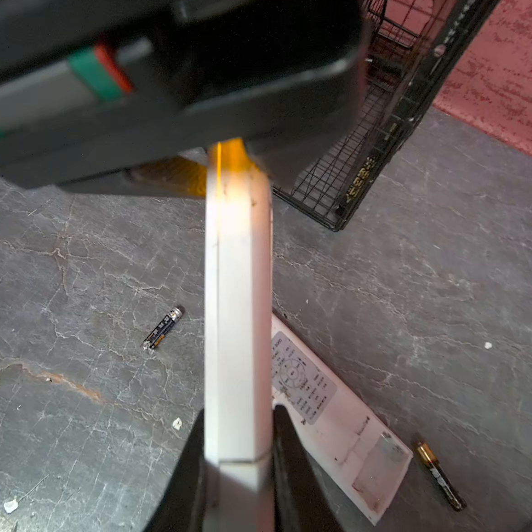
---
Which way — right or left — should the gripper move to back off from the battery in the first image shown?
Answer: Right
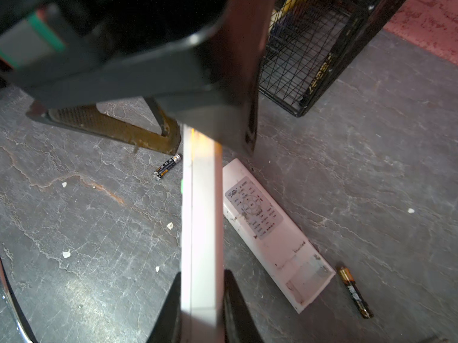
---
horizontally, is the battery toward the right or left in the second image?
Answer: Right
